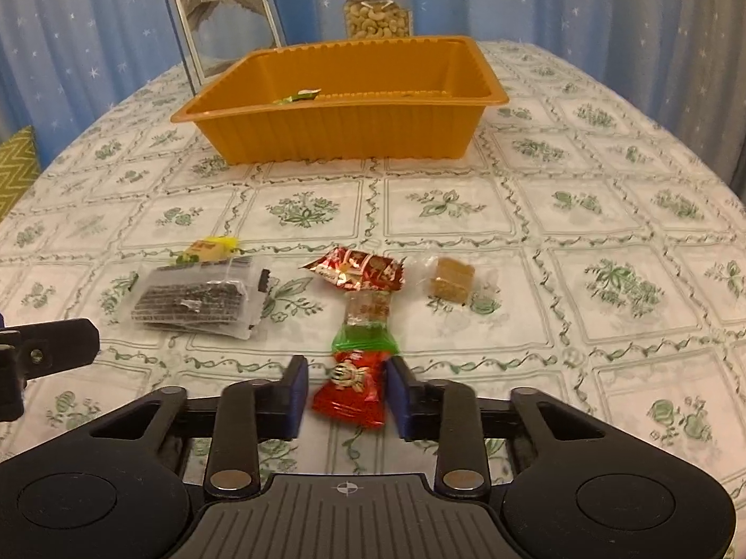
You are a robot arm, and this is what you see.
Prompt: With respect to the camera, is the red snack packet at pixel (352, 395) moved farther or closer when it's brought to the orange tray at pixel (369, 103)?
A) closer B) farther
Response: B

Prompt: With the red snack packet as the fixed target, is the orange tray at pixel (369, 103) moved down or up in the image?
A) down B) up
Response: A

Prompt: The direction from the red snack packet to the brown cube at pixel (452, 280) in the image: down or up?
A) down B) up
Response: B

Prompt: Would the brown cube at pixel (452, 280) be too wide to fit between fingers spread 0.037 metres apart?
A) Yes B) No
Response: B

